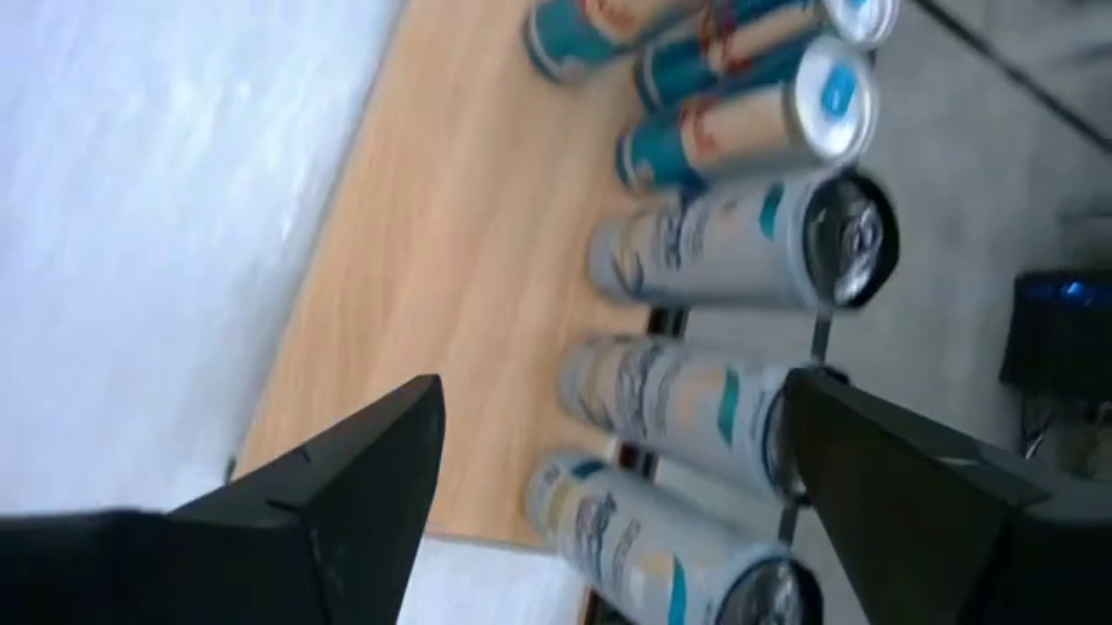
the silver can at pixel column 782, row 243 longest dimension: 15.8 cm
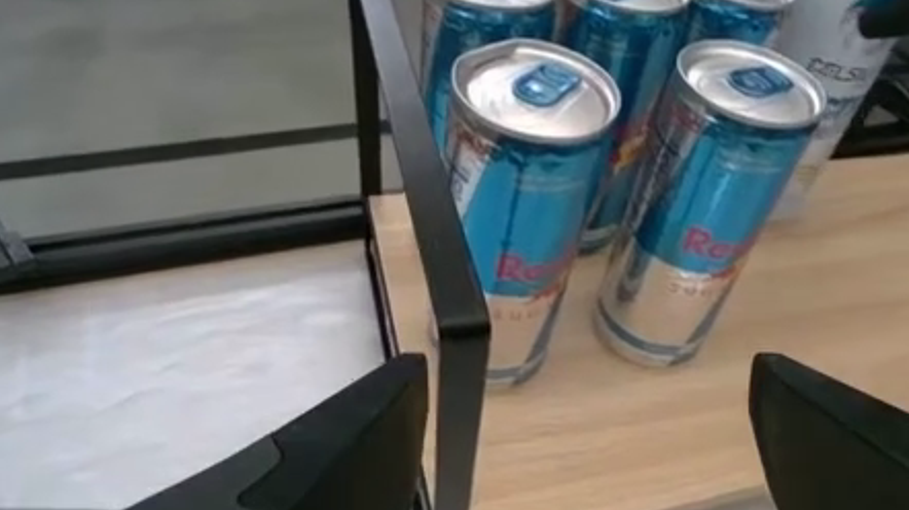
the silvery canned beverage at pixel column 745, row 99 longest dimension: 13.5 cm
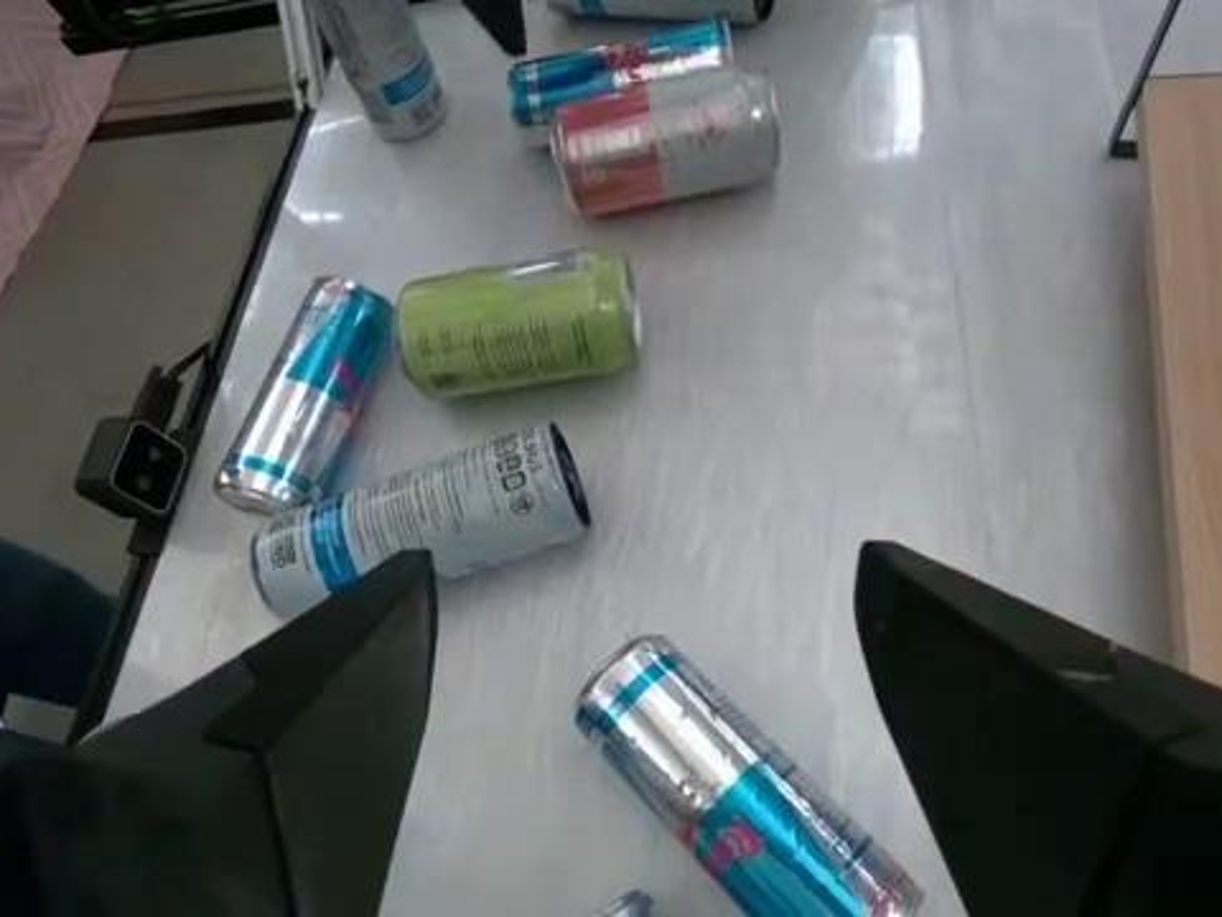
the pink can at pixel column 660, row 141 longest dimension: 11.9 cm
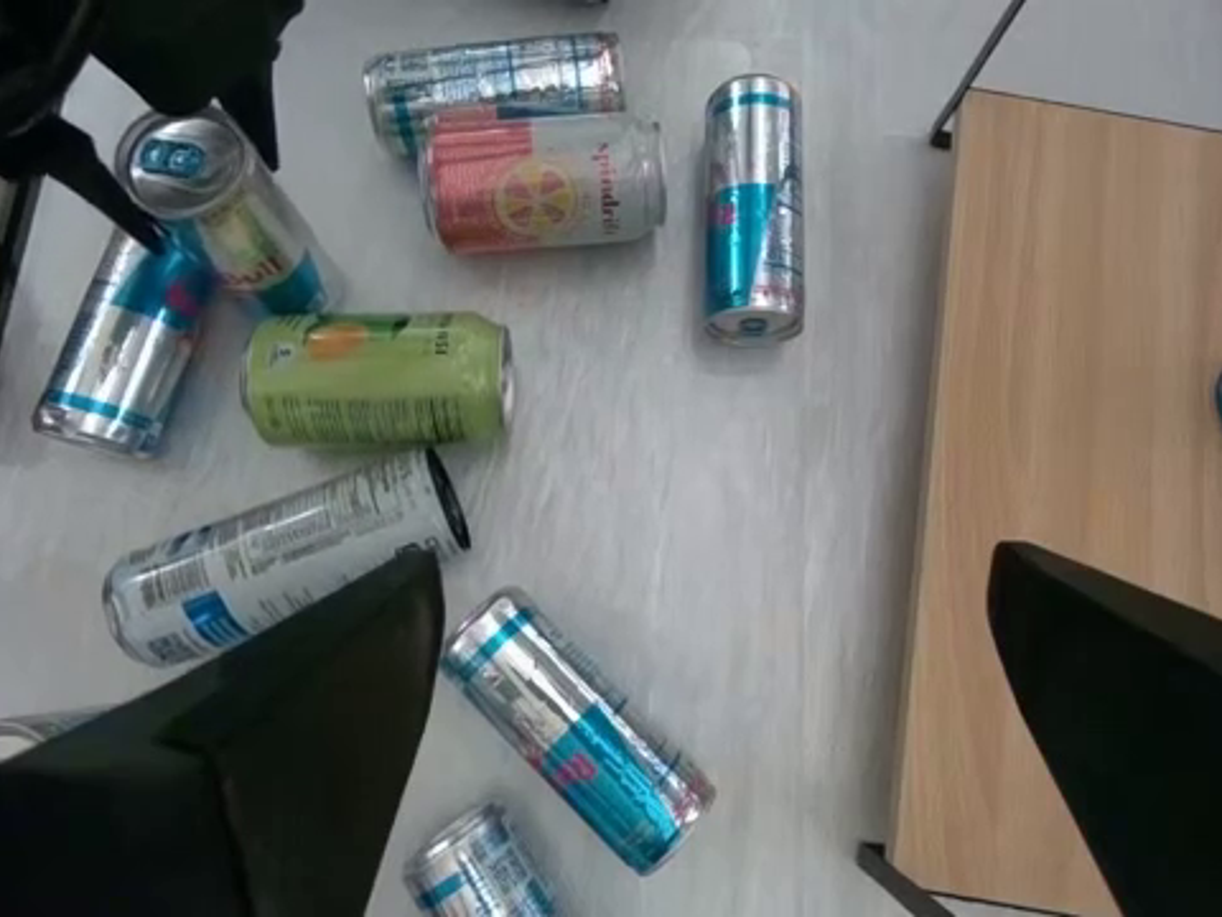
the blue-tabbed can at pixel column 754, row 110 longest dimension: 14.3 cm
